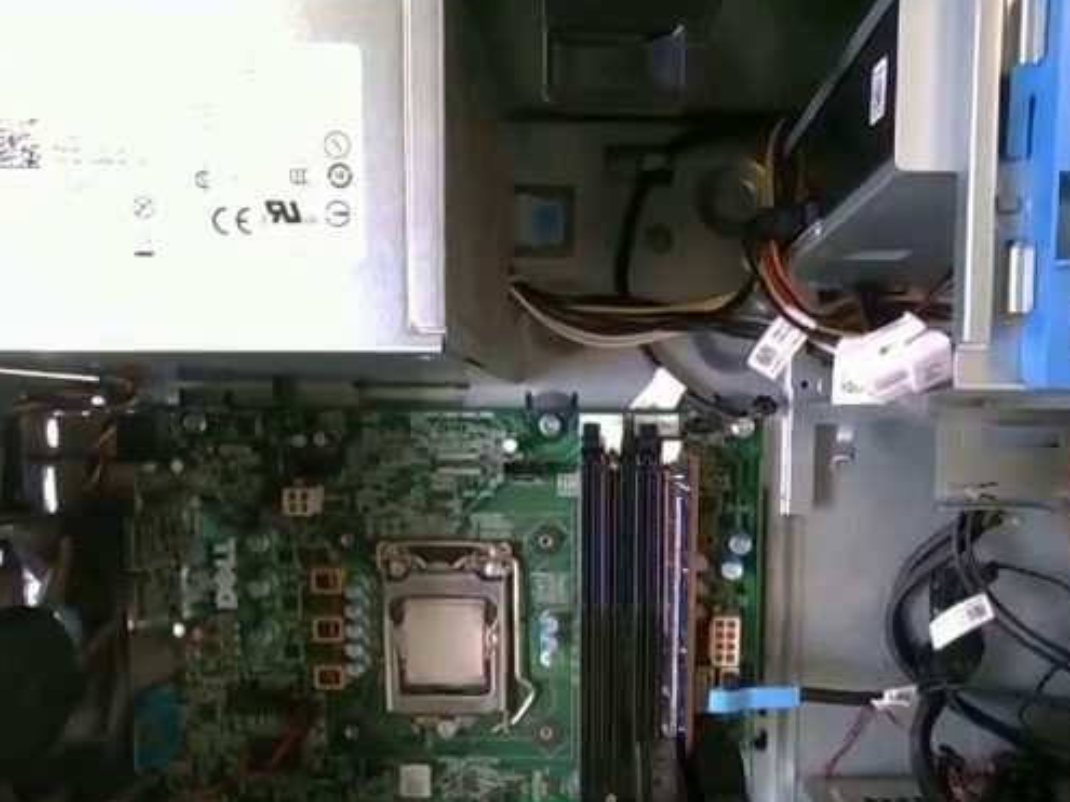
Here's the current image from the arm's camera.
width across the processor socket at <452, 638>: 49 millimeters
